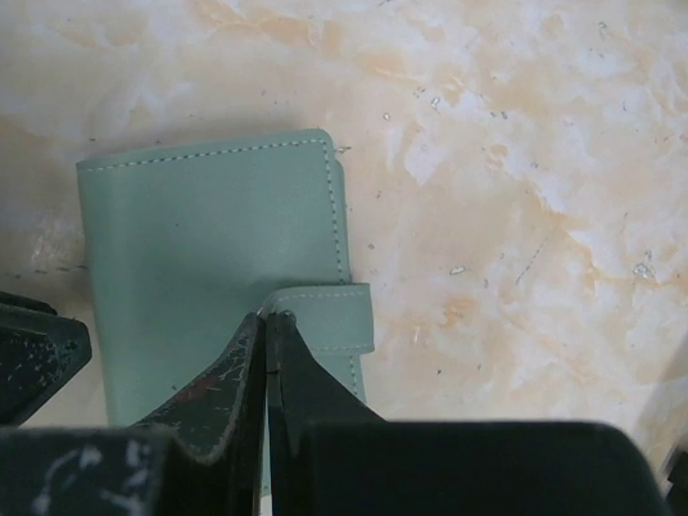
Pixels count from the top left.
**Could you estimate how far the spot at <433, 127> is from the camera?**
I'd estimate 0.194 m.

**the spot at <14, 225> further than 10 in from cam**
No

